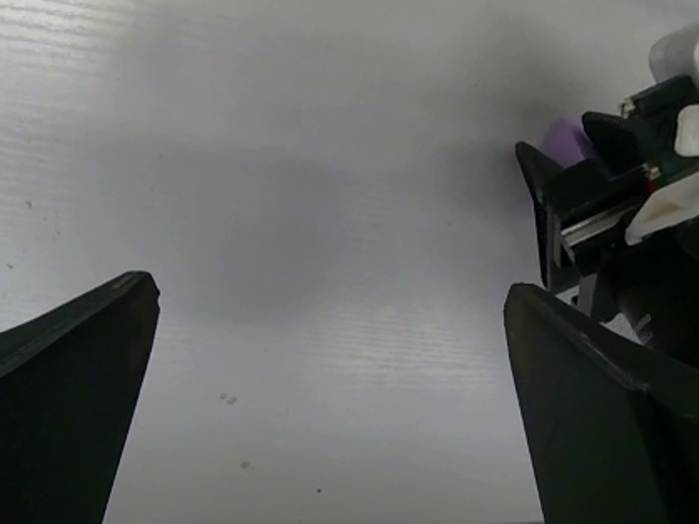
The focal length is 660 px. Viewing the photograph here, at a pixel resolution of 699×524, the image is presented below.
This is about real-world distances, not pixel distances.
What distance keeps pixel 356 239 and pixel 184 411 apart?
0.394 ft

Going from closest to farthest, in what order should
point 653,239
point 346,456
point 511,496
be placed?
point 653,239 → point 346,456 → point 511,496

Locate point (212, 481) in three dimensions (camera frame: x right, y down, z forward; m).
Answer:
(-0.071, 0.113, 0.346)

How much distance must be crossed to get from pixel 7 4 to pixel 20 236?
0.096 meters

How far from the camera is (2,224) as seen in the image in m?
0.278

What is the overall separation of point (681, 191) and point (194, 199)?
0.202 meters

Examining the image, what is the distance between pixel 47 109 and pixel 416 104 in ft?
0.545

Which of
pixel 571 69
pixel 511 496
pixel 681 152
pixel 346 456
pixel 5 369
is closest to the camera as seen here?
pixel 5 369

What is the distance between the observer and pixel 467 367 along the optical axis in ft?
1.224

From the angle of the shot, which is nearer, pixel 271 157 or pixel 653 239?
pixel 653 239

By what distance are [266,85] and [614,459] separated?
0.239m

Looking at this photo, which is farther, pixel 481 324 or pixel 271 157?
pixel 481 324

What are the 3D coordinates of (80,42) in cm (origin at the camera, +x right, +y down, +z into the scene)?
(-11.1, -9.1, 26.5)

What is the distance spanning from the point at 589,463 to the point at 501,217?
10.20 inches

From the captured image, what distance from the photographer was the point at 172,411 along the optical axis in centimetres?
32.7

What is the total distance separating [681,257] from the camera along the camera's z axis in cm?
22.6

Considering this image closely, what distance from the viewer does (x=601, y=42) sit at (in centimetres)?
33.7

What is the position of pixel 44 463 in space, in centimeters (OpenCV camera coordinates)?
(-4.5, 3.0, 9.9)

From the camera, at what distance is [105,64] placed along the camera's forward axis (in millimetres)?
270

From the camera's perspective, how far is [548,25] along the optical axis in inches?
12.80

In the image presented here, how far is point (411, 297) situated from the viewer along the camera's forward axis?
348mm

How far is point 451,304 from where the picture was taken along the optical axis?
0.357m

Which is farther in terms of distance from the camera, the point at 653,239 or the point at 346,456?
the point at 346,456
